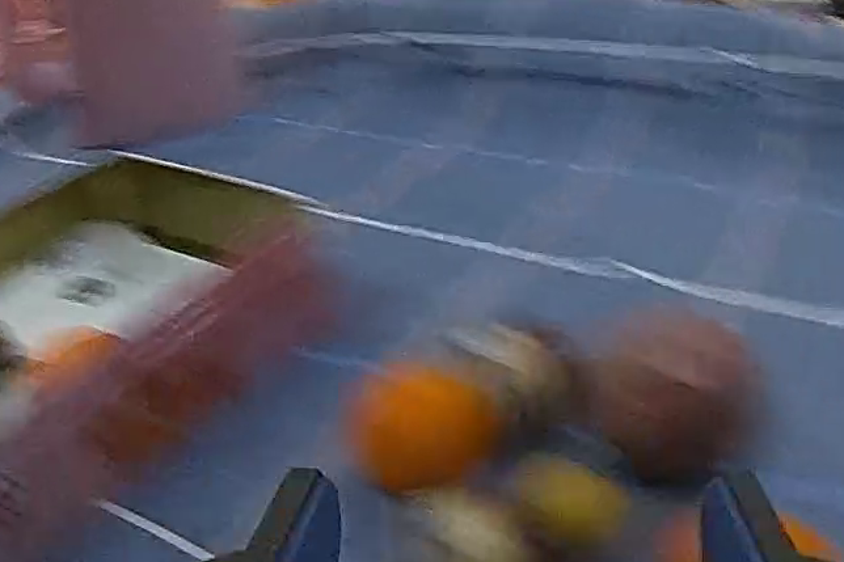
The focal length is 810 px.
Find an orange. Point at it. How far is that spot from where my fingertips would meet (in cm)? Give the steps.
Where the fingertips would meet: pixel (522, 499), depth: about 12.9 cm
Orange: pixel (422, 426), depth: about 21.6 cm
Forward = object depth - fingertip depth = 21.6 - 12.9 = 8.7 cm
Right of the fingertips: about -2.6 cm
Down from the fingertips: about 0.4 cm
Distance = sqrt(forward^2 + right^2 + down^2) = sqrt(8.7^2 + (-2.6)^2 + 0.4^2) = 9.1 cm
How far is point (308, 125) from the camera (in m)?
0.487
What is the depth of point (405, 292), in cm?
31.7
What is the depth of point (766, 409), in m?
0.250
